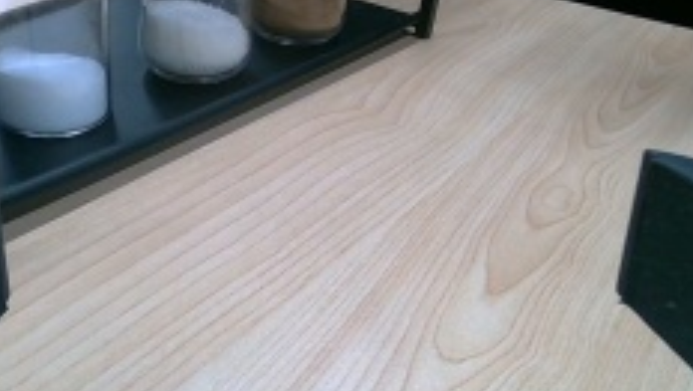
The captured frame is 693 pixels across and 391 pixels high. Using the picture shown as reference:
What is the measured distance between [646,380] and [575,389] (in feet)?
0.09

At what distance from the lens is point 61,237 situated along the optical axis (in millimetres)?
273

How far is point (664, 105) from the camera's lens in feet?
1.66

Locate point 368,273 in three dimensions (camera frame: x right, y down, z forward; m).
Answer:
(0.008, 0.033, 0.287)

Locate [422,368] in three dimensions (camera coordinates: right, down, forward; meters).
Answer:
(0.026, 0.062, 0.249)

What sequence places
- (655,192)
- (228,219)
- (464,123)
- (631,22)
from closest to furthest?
1. (655,192)
2. (228,219)
3. (464,123)
4. (631,22)

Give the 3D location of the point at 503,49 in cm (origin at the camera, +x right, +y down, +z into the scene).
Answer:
(13.2, -12.7, 57.6)

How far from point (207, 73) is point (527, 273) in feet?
0.76

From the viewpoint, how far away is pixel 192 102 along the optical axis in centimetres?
39.2

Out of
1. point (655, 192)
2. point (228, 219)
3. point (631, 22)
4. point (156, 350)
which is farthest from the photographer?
point (631, 22)

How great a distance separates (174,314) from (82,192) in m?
0.10

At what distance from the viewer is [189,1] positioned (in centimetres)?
39.1

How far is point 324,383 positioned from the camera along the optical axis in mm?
236

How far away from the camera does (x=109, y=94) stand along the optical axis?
0.36 m

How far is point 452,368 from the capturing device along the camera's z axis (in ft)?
0.83

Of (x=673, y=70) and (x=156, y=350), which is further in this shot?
(x=673, y=70)

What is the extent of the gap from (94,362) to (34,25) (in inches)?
7.09

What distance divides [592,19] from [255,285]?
556 millimetres

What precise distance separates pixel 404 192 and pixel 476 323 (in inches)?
3.70

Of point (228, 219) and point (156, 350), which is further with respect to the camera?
point (228, 219)

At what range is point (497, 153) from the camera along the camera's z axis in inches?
15.85

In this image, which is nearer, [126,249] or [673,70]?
[126,249]

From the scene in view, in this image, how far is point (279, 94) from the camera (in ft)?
1.41
